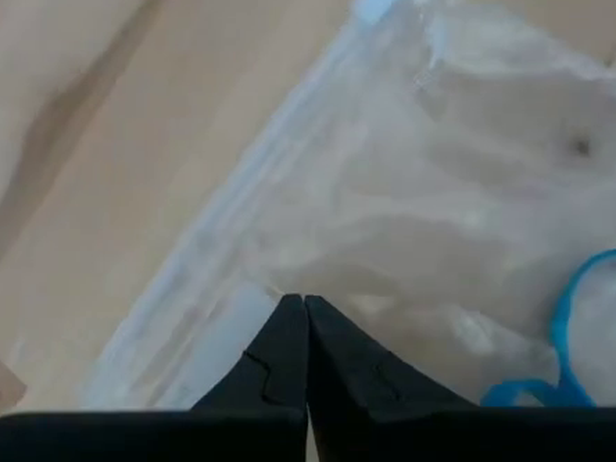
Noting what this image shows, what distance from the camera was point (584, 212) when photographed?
0.128 m

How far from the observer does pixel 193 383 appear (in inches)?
4.83

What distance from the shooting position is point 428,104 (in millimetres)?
134

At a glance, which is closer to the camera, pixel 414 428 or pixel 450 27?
pixel 414 428

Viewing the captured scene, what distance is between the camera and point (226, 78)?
0.140 metres

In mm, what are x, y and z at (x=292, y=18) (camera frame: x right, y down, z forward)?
(-5, -67, 142)

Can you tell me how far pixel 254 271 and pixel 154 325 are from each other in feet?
0.109

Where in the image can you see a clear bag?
(466, 207)

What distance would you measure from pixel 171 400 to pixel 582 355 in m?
0.109

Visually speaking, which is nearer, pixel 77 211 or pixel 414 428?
pixel 414 428

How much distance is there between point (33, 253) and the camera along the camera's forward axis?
133mm

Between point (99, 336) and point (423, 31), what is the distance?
13.3cm

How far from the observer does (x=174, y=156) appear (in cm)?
13.6

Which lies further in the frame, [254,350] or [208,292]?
[208,292]

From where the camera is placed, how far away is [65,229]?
13.4 cm

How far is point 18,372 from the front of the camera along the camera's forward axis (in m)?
0.126

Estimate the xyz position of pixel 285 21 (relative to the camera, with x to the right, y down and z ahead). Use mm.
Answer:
(-8, -66, 142)

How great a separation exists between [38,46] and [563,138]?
168 mm
